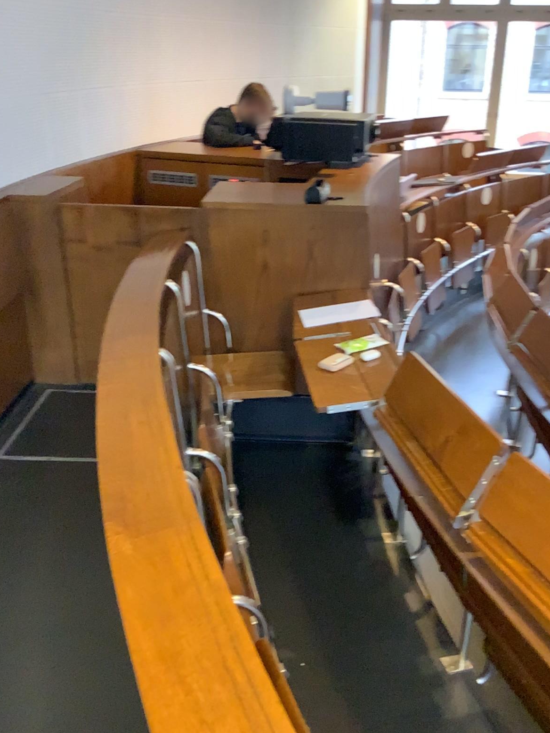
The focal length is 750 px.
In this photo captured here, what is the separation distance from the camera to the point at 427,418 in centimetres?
194

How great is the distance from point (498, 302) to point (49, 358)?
2.15 m

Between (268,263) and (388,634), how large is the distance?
165 cm

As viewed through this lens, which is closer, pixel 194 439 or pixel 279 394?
pixel 194 439

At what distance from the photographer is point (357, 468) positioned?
129 inches

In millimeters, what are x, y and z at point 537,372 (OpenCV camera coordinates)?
(1102, 27, 3116)

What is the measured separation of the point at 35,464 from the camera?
2879mm

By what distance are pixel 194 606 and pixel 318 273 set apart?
7.88 feet

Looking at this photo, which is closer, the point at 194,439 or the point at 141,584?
the point at 141,584

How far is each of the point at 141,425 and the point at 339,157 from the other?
300 centimetres

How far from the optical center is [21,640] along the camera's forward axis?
2.02 m

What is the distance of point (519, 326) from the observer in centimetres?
337

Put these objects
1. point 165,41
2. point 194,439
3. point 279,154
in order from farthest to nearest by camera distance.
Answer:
1. point 165,41
2. point 279,154
3. point 194,439

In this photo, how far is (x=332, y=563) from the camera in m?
2.72

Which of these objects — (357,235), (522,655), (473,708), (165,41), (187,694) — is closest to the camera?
(187,694)

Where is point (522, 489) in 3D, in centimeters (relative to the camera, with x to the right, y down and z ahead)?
(51, 25, 153)

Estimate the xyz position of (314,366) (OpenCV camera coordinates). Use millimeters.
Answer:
(133, -2, 2500)

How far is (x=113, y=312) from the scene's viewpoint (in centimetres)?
216

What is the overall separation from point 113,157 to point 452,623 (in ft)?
10.7

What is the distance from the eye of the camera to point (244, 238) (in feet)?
10.7

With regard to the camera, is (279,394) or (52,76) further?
(52,76)

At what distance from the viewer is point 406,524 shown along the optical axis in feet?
9.47

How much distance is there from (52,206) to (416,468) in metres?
2.18
